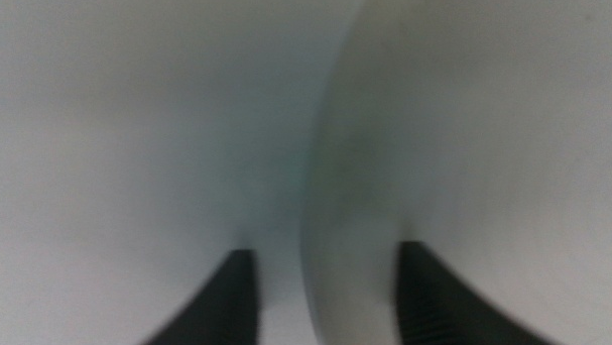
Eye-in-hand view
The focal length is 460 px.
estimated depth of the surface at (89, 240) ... 12.3 centimeters
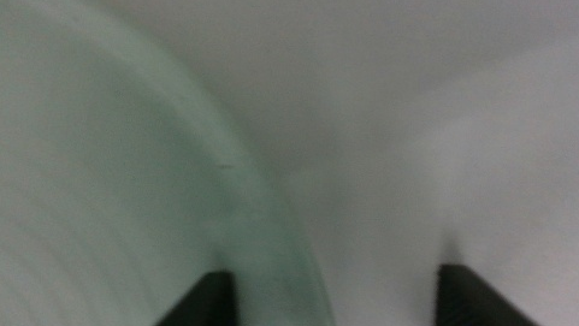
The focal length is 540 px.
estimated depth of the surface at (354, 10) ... 10.7 centimeters
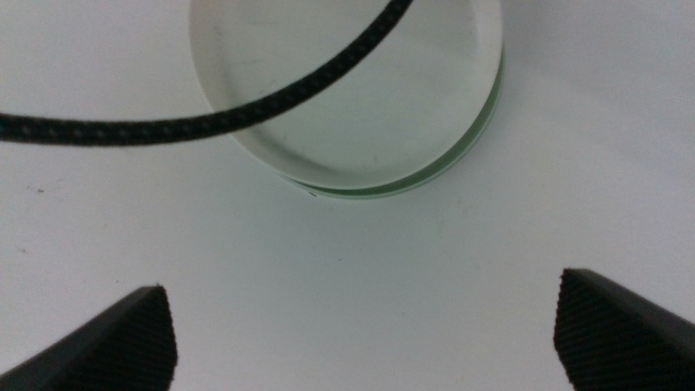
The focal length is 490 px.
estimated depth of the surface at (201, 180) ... 32.4 centimeters
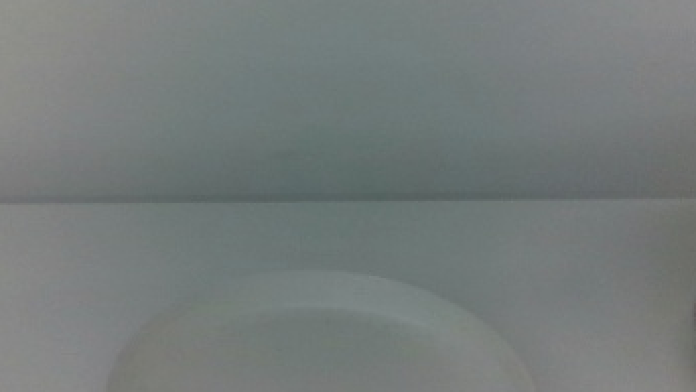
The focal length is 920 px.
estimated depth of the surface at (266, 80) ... 61.7 centimeters
